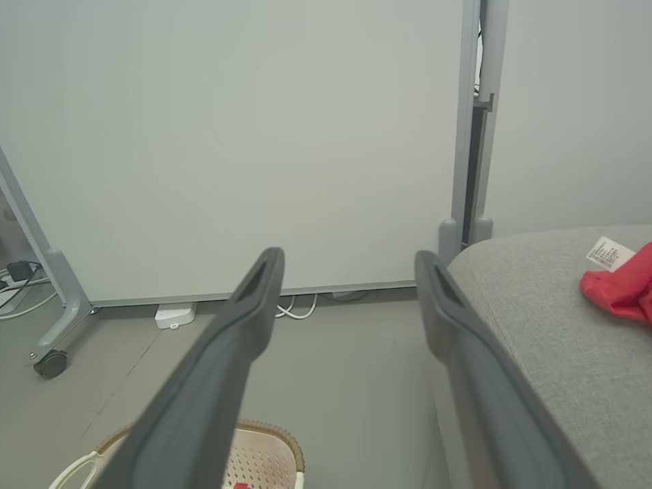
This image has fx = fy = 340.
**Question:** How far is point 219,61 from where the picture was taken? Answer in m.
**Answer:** Approx. 0.615 metres

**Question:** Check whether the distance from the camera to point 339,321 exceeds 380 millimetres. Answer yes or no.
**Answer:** Yes

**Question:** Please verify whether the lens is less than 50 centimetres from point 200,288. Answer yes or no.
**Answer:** No

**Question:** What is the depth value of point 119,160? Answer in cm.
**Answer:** Approx. 72.0 centimetres

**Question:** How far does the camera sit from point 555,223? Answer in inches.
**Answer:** Approx. 28.1 inches

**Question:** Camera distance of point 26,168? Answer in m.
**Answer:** Approx. 0.745 metres

